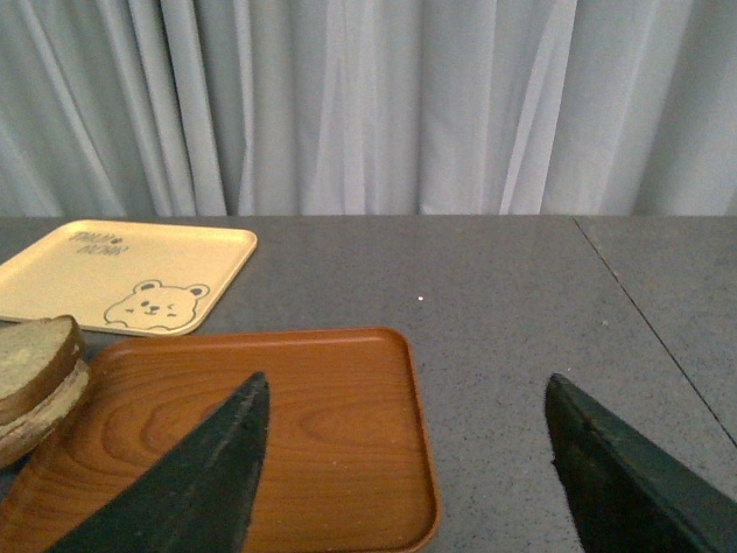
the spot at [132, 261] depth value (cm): 61.0
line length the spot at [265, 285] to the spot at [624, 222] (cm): 54.2
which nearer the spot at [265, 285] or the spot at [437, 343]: spot at [437, 343]
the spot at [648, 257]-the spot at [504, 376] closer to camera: spot at [504, 376]
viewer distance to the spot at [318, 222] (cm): 71.0
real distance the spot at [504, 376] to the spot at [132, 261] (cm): 48.6
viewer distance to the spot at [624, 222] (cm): 70.4
